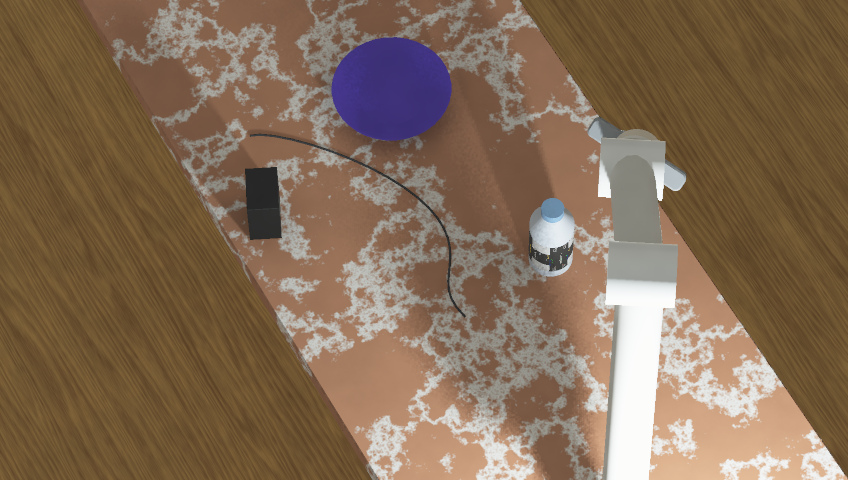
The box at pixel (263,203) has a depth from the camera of 4.71 metres.
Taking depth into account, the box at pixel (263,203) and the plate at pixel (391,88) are 0.29 metres apart.
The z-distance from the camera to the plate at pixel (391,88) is 4.89 metres.
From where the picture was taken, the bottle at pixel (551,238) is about 4.66 metres away.
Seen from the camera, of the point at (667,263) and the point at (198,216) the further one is the point at (198,216).
